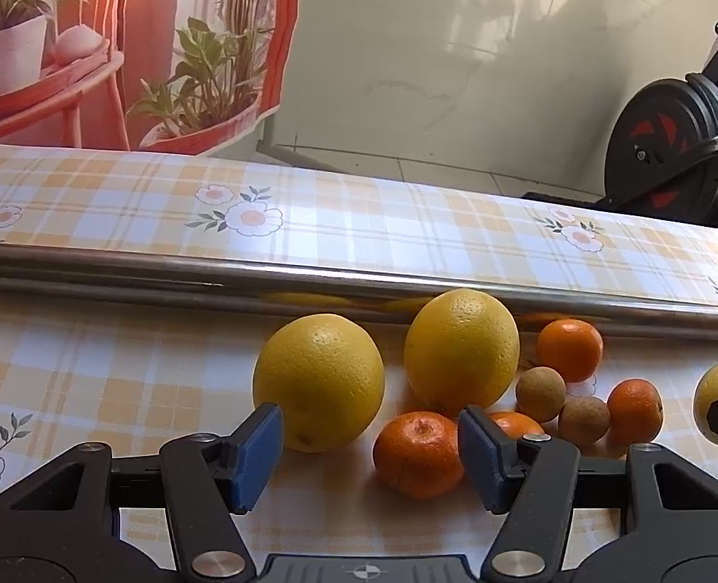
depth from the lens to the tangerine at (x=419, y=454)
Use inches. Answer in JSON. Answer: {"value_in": 7.7}
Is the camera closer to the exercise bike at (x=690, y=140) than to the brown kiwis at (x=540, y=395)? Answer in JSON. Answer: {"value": false}
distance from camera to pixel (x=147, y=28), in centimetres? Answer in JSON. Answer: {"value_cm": 64.9}
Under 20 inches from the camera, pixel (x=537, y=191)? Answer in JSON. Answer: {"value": false}
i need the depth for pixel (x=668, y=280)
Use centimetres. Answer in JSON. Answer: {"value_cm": 38.3}
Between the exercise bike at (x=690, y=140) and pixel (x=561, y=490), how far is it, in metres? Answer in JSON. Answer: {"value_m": 1.240}
